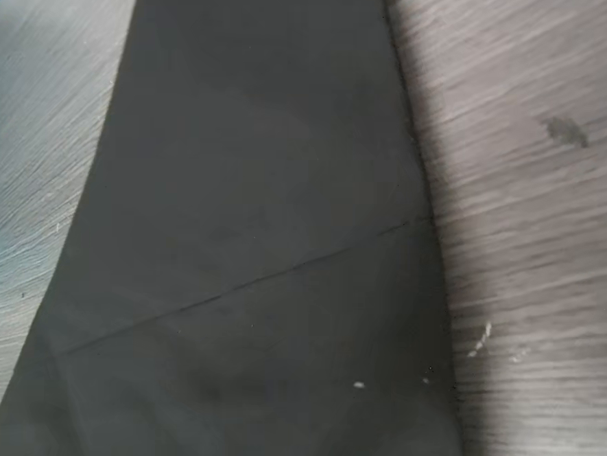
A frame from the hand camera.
(1) How far back from the spot at [596, 422] is the spot at [464, 270] along the optical axis? Answer in millimetres.
Solution: 27 mm, approximately.
(2) How far back from the spot at [379, 246] is the spot at [237, 123] along the optical axis? Answer in millimetres.
Solution: 35 mm, approximately.
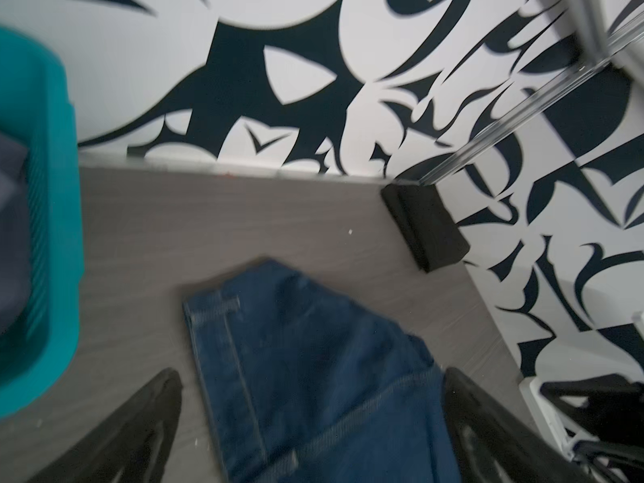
(3) How far back from the spot at [317, 309] is the spot at [290, 166] along the optical axis? Answer in millimetres.
Solution: 158 mm, approximately.
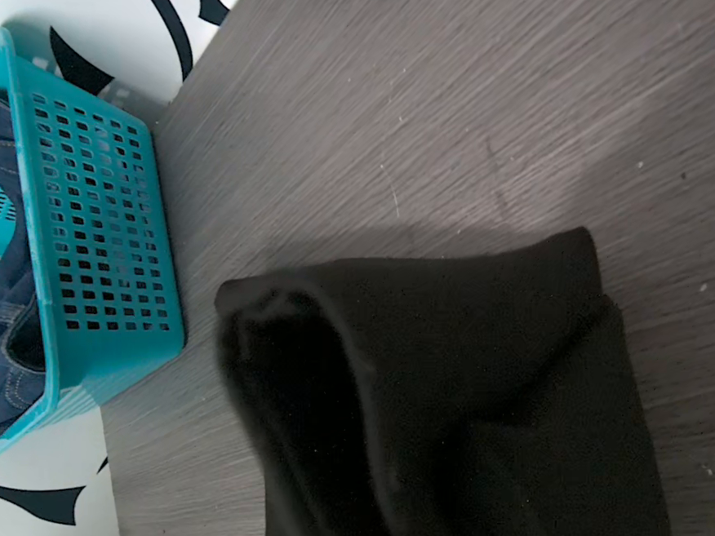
(4) How far back from the spot at [711, 385] is the spot at [257, 263] along the optical axis? Answer in millimetres.
Solution: 241 mm, approximately.
